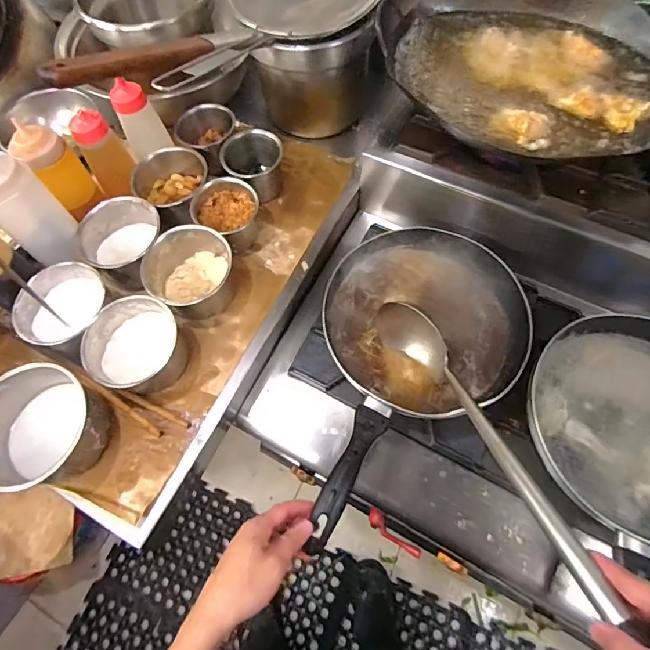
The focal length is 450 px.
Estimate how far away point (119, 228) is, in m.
0.649
